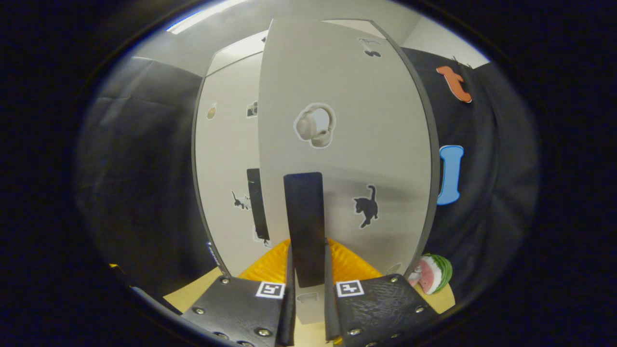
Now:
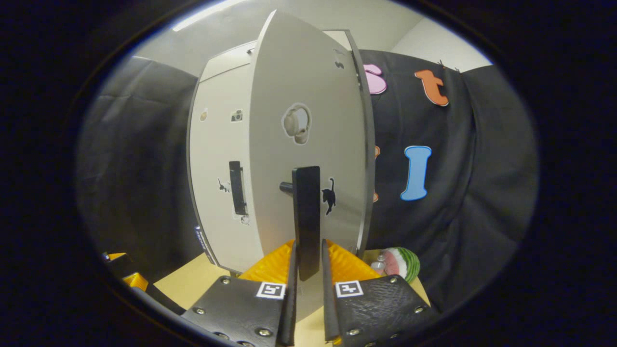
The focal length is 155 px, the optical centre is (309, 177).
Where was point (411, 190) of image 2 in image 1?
[446, 193]
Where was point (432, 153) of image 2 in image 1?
[464, 152]
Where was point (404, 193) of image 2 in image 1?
[439, 197]
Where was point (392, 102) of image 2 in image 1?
hidden
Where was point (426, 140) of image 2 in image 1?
[457, 140]
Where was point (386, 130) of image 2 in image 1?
hidden
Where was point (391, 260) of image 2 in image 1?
[425, 268]
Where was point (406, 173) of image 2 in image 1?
[441, 175]
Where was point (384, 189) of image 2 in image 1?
hidden
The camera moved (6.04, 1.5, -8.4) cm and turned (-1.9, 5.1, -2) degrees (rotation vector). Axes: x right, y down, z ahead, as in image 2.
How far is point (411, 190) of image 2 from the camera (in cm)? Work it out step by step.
Match in image 1: (446, 193)
Lens distortion: too large to triangulate
Estimated depth: about 58.9 cm
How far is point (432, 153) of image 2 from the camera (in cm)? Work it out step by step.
Match in image 1: (464, 152)
Lens distortion: too large to triangulate
Estimated depth: about 51.9 cm
